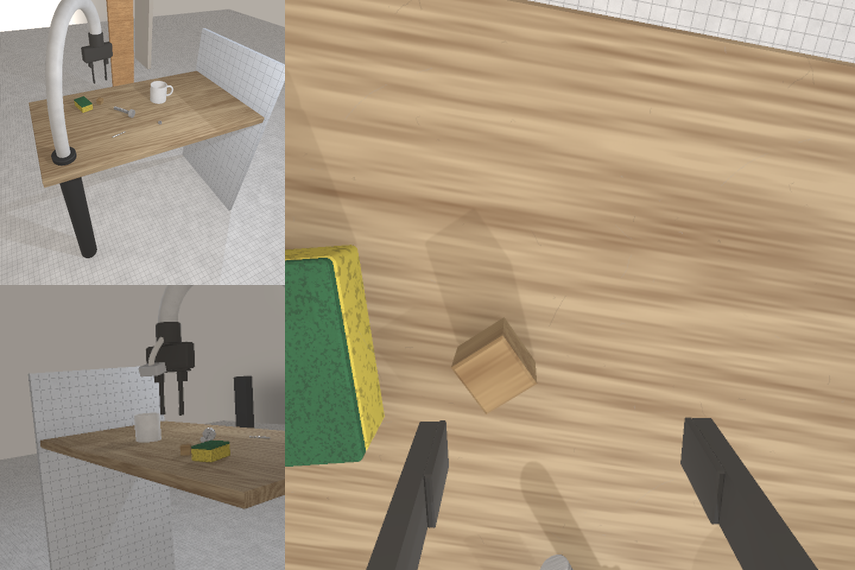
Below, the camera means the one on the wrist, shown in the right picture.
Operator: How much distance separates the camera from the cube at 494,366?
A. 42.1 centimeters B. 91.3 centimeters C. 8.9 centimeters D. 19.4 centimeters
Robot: D.
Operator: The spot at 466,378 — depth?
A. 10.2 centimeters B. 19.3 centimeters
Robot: B.
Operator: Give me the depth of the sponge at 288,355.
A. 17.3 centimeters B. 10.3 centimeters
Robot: A.
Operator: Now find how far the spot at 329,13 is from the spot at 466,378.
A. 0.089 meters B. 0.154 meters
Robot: B.
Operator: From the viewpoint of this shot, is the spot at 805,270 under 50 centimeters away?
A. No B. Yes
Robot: B.
